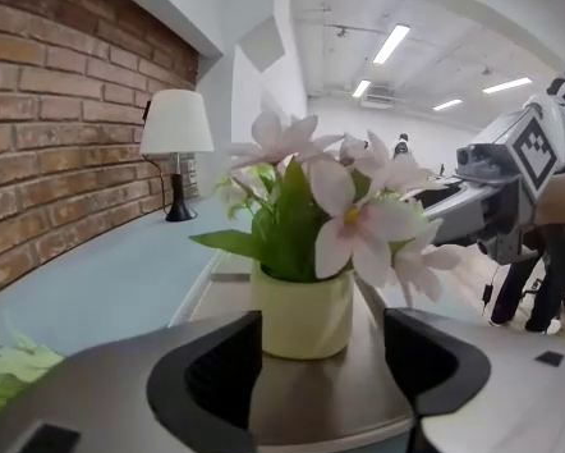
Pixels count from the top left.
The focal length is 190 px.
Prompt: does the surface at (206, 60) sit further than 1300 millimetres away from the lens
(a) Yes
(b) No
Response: b

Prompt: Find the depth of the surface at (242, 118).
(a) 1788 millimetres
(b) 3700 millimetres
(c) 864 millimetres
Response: c

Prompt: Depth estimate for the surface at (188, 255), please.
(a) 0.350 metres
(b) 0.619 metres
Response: a

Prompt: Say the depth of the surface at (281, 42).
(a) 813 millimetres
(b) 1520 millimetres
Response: a

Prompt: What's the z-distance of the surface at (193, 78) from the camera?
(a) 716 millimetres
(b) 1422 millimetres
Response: a

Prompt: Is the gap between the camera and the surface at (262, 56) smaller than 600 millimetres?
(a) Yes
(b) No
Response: b

